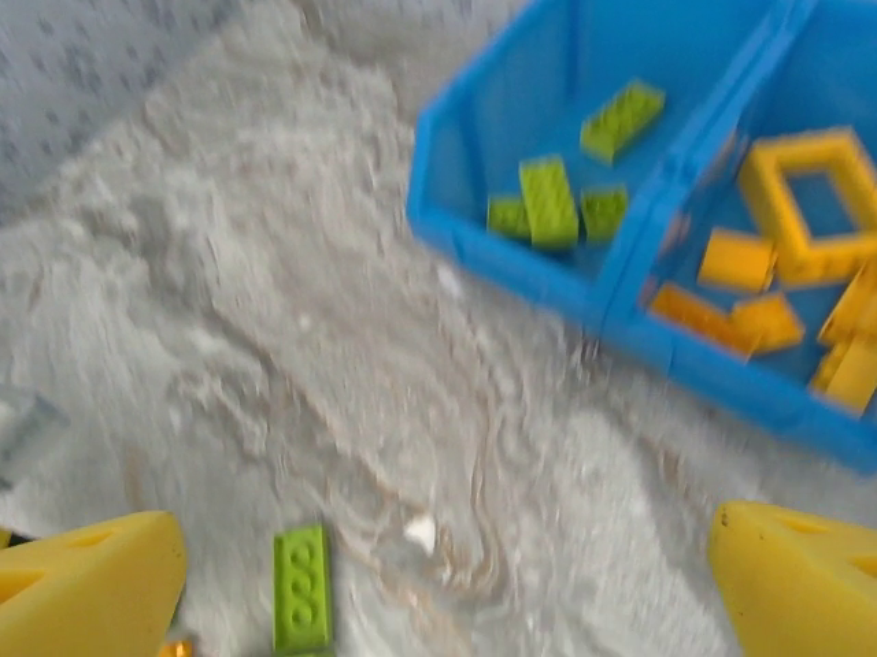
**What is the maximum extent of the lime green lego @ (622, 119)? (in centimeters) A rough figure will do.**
7 centimeters.

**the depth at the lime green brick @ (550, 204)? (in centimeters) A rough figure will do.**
37 centimeters.

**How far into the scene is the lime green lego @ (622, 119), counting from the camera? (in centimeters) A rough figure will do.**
42 centimeters.

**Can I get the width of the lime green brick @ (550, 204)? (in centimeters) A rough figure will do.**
3 centimeters.

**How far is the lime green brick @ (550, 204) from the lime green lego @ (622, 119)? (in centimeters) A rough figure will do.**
11 centimeters.

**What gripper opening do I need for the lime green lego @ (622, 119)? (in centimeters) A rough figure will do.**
4 centimeters.

